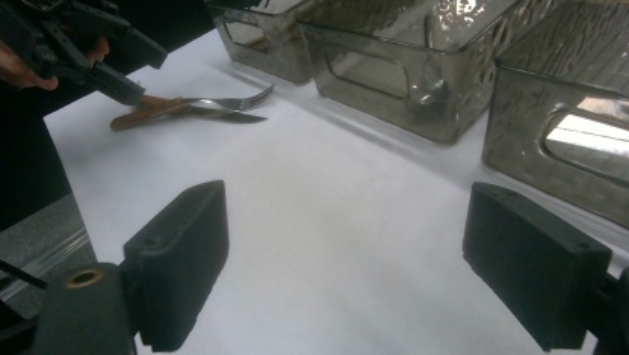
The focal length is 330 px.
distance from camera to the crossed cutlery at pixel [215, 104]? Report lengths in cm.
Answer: 35.5 cm, roughly.
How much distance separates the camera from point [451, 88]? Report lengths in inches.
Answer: It's about 8.2 in away.
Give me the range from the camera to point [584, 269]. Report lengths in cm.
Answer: I'd say 6.4 cm.
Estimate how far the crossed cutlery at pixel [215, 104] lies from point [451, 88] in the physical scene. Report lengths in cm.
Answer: Around 24.4 cm, point to point.
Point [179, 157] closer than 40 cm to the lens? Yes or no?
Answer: Yes.
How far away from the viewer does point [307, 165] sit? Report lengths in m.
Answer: 0.267 m or so.
